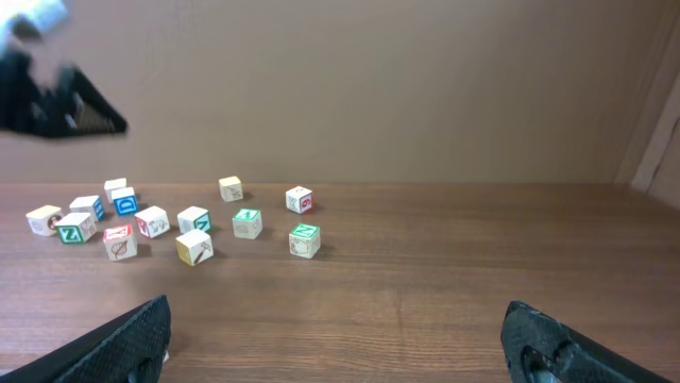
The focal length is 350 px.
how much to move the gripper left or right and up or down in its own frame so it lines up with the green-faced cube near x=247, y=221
12.1 centimetres to the left / 15.6 centimetres down
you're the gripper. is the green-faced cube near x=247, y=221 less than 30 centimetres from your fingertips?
no
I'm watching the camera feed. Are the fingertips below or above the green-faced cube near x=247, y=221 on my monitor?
below
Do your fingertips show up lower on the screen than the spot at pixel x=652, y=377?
no
